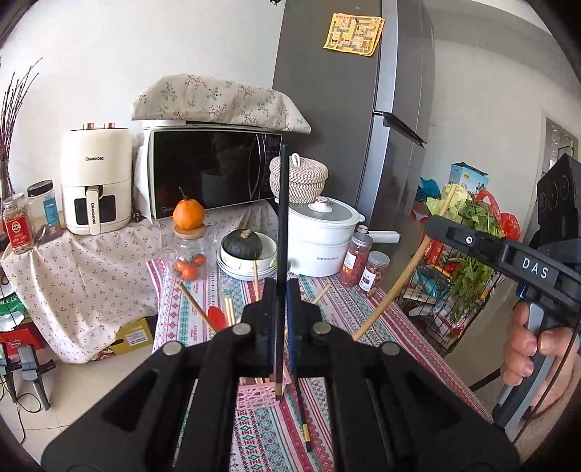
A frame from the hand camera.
Prompt: I'd like to know which is nearer the camera: point (344, 410) or point (366, 281).
Response: point (344, 410)

Prompt: Measured from the camera, is point (318, 281) farther than point (297, 80)?
Response: nope

Prompt: From where the camera stands, is point (341, 251) or point (330, 121) closer?
Response: point (341, 251)

Prompt: How far is point (333, 192) from where the picture was taken (mm)? Digits only.
Response: 843

Prompt: Not the pixel distance, the real one: how far is point (344, 410) from point (297, 80) (mm)? Digits only.
Response: 1048

